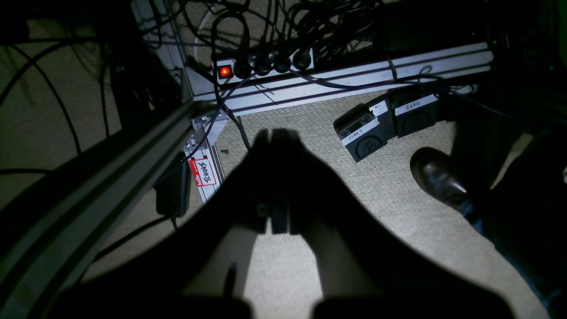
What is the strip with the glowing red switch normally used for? Powering several electrical devices
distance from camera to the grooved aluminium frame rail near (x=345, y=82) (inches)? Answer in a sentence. From the lens, the grooved aluminium frame rail near (x=345, y=82) is about 20.4 inches away.
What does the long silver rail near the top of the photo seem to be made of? Metal, probably aluminium
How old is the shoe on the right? Can't tell from the photo
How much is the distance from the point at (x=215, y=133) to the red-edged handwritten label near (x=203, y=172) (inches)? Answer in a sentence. A straight line from the point at (x=215, y=133) to the red-edged handwritten label near (x=203, y=172) would be 4.3 inches long.
